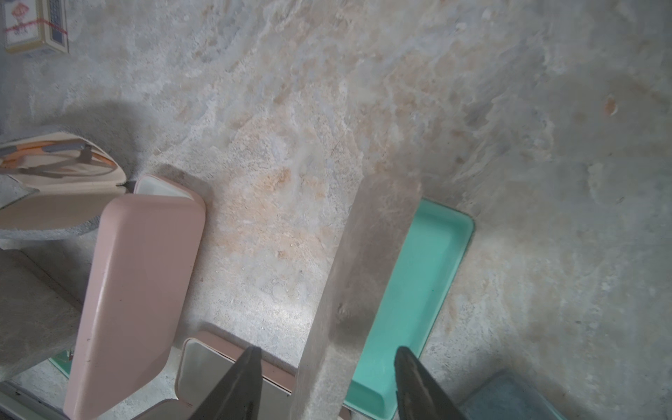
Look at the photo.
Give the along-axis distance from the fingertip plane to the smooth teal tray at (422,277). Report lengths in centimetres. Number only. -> 7
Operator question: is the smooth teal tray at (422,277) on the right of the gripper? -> yep
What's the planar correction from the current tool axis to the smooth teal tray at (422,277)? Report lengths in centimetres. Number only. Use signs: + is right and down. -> 7, 2
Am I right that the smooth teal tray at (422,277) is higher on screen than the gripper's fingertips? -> yep
